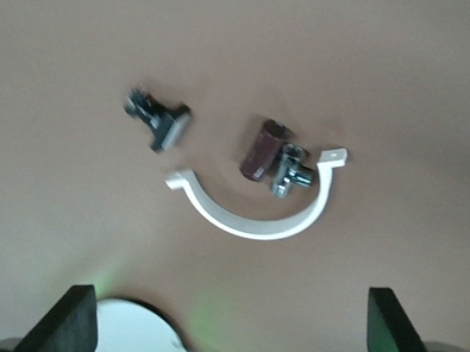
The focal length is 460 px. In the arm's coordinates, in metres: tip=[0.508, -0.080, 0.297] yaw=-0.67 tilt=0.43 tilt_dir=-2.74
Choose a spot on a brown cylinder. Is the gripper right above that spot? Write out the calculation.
Brown cylinder: at (274, 133)
Where the gripper would land: (318, 60)
Error right in the image ≈ -0.040 m
Error up in the image ≈ -0.071 m
Image right, in the arm's axes = (cos(yaw), sin(yaw)) = (cos(-0.67), sin(-0.67)) = (0.784, -0.621)
Image up, in the arm's axes = (-sin(yaw), cos(yaw)) = (0.621, 0.784)
Move = error right · image right + error up · image up = -0.040 · (0.784, -0.621) + (-0.071) · (0.621, 0.784) = (-0.075, -0.031) m
Target = tip + move = (0.508, -0.080) + (-0.075, -0.031) = (0.433, -0.111) m
Length of the move = √((-0.075)² + (-0.031)²) = 0.081 m
Lined up (within 0.02 m)? 0.081 ≥ 0.02, so no
